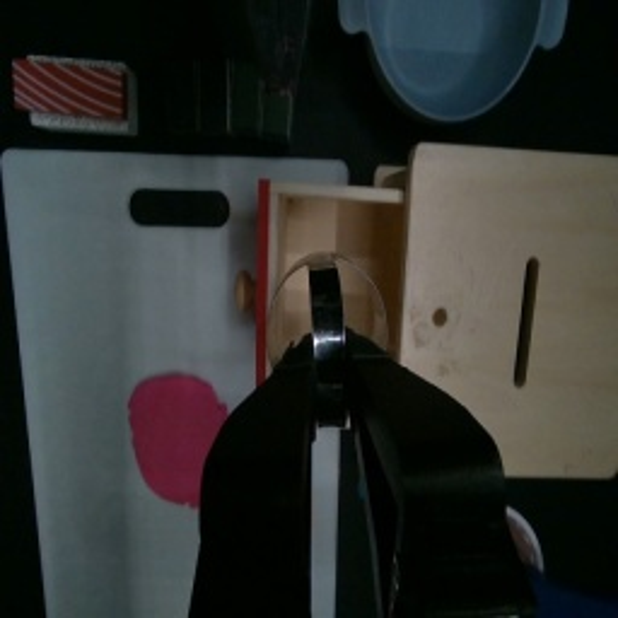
How do the surface at <573, 336> and the surface at <51, 510> compare, which is closer to the camera?
A. the surface at <51, 510>
B. the surface at <573, 336>
B
depth from camera for the surface at <505, 206>
A. 47 centimeters
B. 22 centimeters
B
What depth would a depth sensor at the camera report for the surface at <203, 582>?
A. 5 centimeters
B. 7 centimeters
B
Distance of the surface at <100, 416> from the lens?
A. 33 centimeters
B. 15 centimeters
A
